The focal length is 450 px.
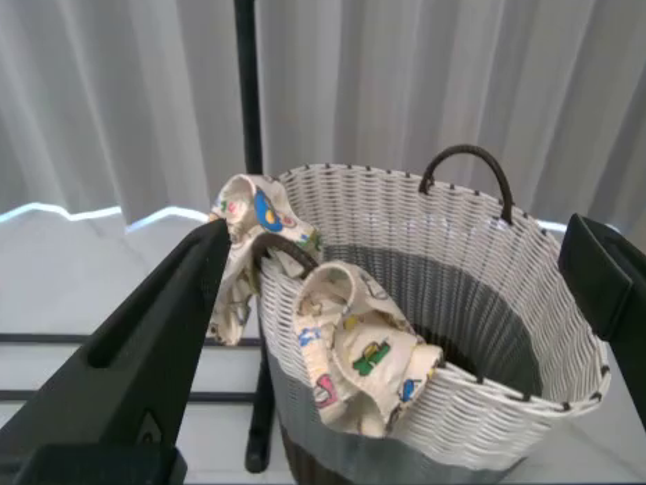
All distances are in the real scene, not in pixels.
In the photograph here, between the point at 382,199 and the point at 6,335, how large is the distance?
85.3cm

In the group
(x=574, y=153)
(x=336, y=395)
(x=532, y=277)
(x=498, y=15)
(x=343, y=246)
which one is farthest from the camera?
(x=574, y=153)

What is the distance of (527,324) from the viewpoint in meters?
0.586

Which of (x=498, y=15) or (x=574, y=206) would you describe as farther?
(x=574, y=206)

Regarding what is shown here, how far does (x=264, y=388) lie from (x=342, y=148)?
670 mm

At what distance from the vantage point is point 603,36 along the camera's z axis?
1.058m

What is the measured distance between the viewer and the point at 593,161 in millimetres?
1255

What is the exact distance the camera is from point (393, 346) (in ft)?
1.315

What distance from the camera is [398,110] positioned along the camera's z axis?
3.912 feet

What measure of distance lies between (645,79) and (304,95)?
91.5 centimetres

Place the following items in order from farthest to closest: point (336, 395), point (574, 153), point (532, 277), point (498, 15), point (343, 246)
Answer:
point (574, 153) > point (498, 15) > point (343, 246) > point (532, 277) > point (336, 395)

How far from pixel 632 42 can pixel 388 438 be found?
117.3 centimetres

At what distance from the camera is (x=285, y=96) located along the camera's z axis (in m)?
1.174

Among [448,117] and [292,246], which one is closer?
[292,246]

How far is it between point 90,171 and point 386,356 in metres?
1.225

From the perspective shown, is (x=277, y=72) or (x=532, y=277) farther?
(x=277, y=72)

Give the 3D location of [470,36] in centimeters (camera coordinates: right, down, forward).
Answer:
(36.7, -51.3, 108.0)

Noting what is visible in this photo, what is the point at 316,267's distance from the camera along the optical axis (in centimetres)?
42.6

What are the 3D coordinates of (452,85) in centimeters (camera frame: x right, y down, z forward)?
(34.2, -41.6, 115.3)

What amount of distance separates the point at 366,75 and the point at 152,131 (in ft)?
2.010

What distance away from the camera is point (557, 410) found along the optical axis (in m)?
0.357

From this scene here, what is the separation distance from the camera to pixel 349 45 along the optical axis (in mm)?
1080

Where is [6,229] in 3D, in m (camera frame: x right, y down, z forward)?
(-0.875, -0.035, 1.308)
